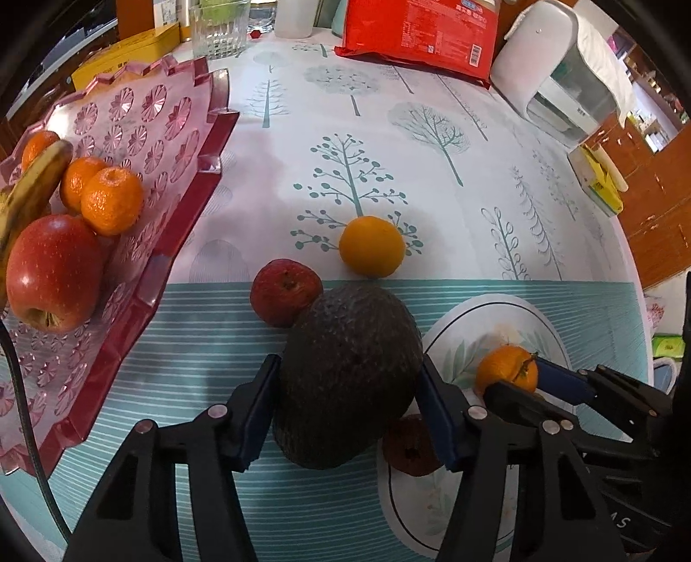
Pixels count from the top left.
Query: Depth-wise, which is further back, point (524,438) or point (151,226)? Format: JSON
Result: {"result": "point (151,226)"}
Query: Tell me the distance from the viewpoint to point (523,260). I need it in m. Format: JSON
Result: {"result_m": 0.194}
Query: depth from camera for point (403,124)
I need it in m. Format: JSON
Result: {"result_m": 0.216}
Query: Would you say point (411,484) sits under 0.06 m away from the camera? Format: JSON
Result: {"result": false}
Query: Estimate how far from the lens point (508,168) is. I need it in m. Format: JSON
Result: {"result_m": 0.241}
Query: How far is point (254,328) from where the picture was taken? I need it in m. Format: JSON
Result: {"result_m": 0.131}
